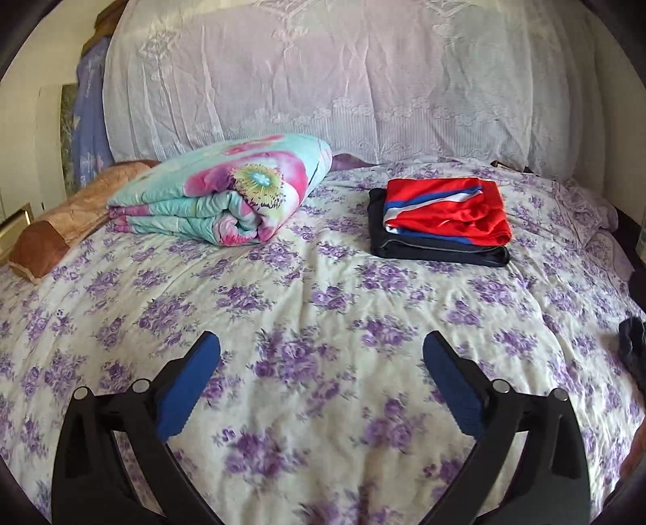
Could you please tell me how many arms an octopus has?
An octopus has eight arms.
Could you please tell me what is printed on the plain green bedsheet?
The sheet is white with purple flowers.
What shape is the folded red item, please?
Roughly rectangular.
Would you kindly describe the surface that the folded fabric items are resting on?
They are resting on a bed covered with a floral sheet.
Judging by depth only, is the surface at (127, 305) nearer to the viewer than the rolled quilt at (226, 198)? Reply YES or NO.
YES
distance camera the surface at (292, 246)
0.359 metres
